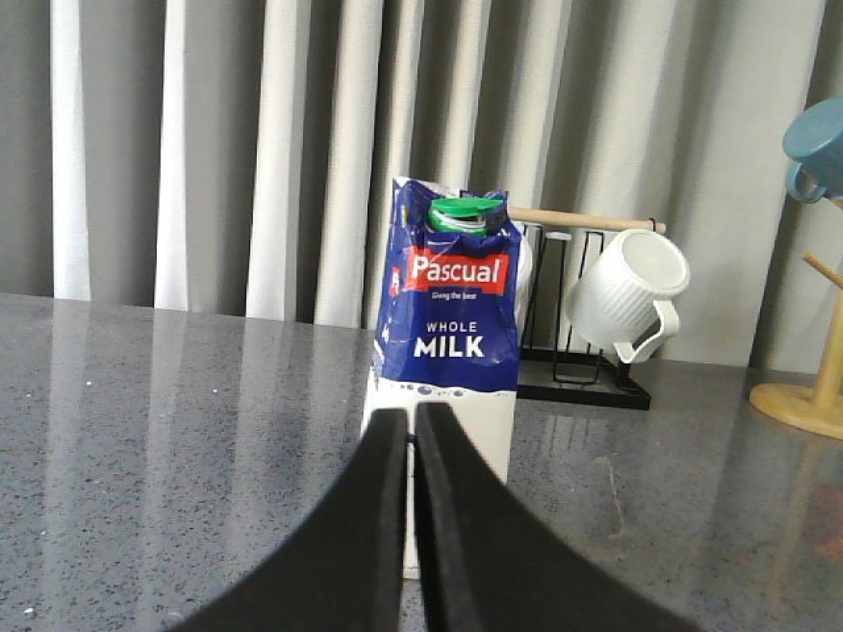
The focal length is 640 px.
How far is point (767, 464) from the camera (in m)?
0.53
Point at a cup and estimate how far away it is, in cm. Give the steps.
Location: (625, 292)
Opposite edges: (594, 344), (678, 247)
Span in the image = sqrt((678 - 594)^2 + (344 - 247)^2) = 128 px
Physical span: about 11.8 cm
Depth = focal length * physical span / span in the image = 640 * 11.8 / 128 = 59.0 cm
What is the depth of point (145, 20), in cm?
73.1
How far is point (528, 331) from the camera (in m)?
0.77
